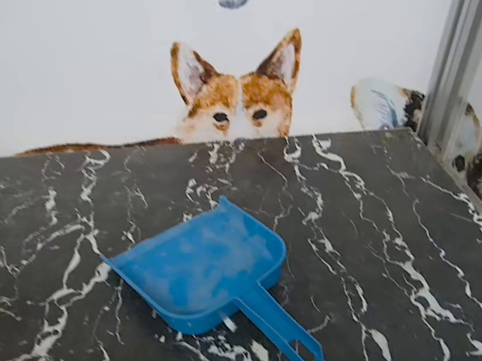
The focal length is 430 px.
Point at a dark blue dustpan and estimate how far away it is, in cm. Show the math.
Pixel: (203, 272)
Opposite edges: (193, 334), (284, 243)
Span in pixels = √((284 − 193)² + (334 − 243)²) = 129 px
Actual span ≈ 10.5 cm
Depth = focal length × actual span ÷ span in pixels = 430 × 10.5 ÷ 129 = 35.0 cm
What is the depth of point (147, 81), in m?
0.491
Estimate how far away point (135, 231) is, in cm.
39.8
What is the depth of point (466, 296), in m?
0.346
